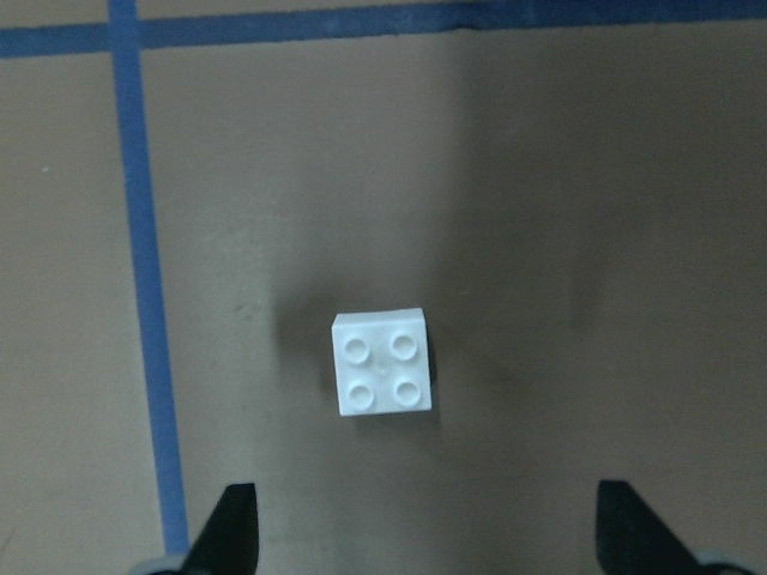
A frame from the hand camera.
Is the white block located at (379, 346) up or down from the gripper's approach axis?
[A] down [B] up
[B] up
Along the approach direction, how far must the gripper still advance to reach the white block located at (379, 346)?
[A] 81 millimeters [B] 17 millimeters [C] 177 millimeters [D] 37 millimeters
[D] 37 millimeters
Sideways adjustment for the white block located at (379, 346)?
left by 15 millimeters
